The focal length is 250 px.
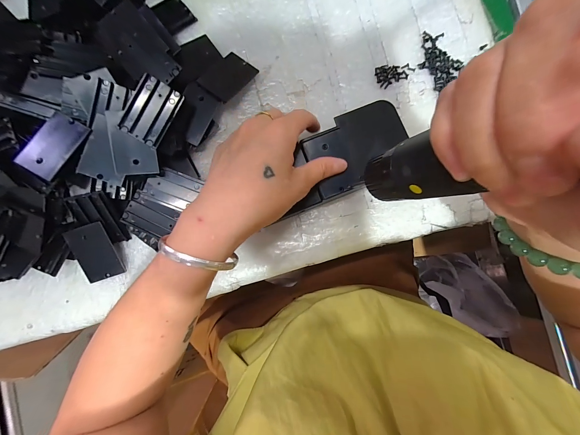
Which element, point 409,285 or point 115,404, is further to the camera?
point 409,285

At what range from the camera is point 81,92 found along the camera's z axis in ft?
0.71

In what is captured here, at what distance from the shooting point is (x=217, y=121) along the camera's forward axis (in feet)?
0.85

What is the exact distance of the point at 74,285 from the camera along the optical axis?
250mm

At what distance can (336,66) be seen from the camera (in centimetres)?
26.5

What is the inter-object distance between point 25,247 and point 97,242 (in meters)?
0.06

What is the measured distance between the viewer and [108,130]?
216 mm

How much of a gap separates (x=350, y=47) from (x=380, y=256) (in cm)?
29.9

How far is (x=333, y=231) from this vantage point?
257 millimetres

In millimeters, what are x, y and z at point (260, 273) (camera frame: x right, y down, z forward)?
(-30, 57, 256)

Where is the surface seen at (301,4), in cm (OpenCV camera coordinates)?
(1.2, -22.7, 26.6)

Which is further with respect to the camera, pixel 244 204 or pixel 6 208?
pixel 6 208

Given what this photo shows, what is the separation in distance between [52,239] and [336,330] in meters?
0.28

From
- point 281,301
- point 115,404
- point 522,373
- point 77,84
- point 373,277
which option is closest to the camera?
point 522,373

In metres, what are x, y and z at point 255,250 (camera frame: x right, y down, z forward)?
(-0.035, 0.034, 0.254)

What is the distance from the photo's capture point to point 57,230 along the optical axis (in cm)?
23.2

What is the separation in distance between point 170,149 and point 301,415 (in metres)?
0.24

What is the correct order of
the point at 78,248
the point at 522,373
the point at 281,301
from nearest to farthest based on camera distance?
the point at 522,373 < the point at 78,248 < the point at 281,301

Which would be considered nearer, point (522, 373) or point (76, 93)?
point (522, 373)

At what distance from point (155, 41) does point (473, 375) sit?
1.132 ft

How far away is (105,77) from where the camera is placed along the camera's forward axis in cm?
22.2

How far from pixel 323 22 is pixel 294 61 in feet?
0.18

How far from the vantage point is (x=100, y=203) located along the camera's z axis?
23.0 centimetres
